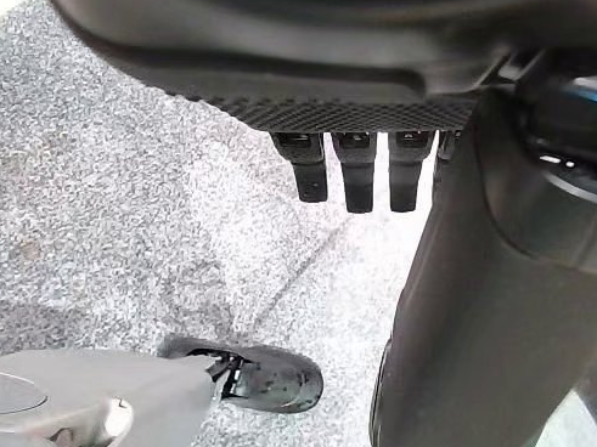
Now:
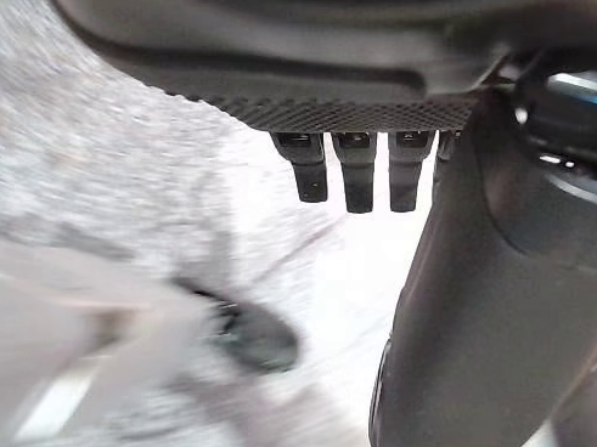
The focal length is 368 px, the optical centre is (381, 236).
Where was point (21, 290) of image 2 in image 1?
out of view
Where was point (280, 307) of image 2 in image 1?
[288, 346]
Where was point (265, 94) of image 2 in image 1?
on the gripper
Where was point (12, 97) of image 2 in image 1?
out of view
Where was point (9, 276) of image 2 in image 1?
out of view
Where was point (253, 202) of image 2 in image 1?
[237, 243]
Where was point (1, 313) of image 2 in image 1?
out of view
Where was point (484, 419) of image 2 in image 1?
on the gripper
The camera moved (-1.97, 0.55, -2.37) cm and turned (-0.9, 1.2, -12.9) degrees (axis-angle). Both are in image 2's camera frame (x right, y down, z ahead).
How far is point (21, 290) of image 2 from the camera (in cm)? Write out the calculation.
In image 1: out of view, so can't triangulate
Depth by eye ≈ 12.7 cm
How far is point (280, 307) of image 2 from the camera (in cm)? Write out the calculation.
In image 1: (288, 346)
Lens distortion: small
Without the rotation = (288, 346) rotated by (0.9, -1.2, 12.9) degrees = (259, 316)
Shift in x = 259 - 280 = -21 px
Pixels from centre = 259 - 381 = -122 px
Depth = (focal length × move right - pixels from centre × move ahead) / shift = (368 × (-1.97) - (-122) × (-2.37)) / (-21) = (-724.96 - 289.14) / (-21) = -1014.1 / (-21) = 48.3 cm
